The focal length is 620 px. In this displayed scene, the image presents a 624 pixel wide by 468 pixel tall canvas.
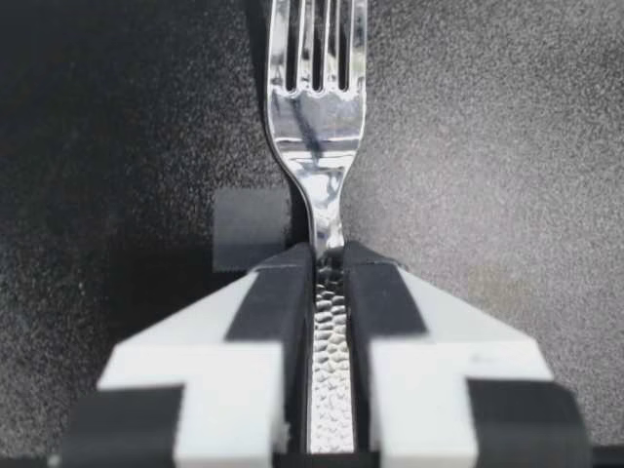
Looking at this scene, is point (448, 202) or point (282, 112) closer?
point (282, 112)

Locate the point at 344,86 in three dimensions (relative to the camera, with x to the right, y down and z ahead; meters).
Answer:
(0.003, -0.030, 0.131)

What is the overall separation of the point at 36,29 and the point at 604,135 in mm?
138

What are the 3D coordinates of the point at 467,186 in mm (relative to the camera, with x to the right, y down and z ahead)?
(34, -11, 156)

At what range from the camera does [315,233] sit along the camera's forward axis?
0.428ft

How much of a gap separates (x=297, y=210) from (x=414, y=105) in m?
0.04

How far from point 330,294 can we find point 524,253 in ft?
0.20

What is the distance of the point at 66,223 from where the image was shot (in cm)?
13.7

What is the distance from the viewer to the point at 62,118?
13.3cm

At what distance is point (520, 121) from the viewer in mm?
156

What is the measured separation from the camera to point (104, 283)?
0.14m

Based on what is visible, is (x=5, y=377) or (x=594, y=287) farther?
(x=594, y=287)

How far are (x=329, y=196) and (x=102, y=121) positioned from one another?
0.170 feet

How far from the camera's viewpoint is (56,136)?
13.3cm

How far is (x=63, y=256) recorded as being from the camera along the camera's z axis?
13.8 centimetres

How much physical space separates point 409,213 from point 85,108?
0.257 feet

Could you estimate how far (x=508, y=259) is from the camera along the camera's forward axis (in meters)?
0.16

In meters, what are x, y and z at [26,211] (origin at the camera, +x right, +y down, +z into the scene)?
(-0.066, -0.004, 0.135)

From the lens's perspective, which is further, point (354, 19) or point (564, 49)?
point (564, 49)

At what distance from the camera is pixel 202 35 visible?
0.14m

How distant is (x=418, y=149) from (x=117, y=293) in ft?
0.26
